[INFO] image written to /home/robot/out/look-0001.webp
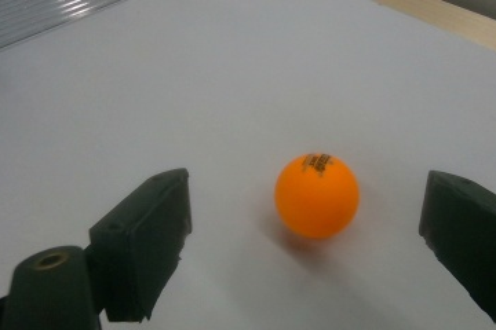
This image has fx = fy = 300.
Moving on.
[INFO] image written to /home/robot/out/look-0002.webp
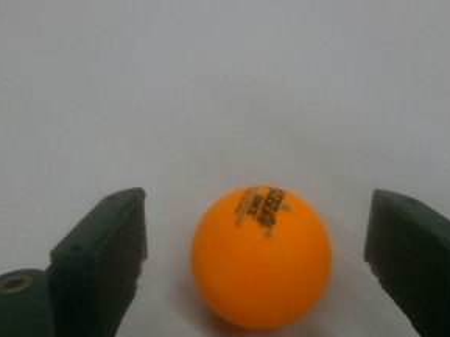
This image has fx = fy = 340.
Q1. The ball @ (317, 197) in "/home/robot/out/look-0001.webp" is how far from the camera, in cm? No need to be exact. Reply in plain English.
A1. From where the picture was taken, the ball @ (317, 197) in "/home/robot/out/look-0001.webp" is about 13 centimeters away.

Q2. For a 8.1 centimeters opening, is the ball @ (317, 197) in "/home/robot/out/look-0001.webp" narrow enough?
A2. yes

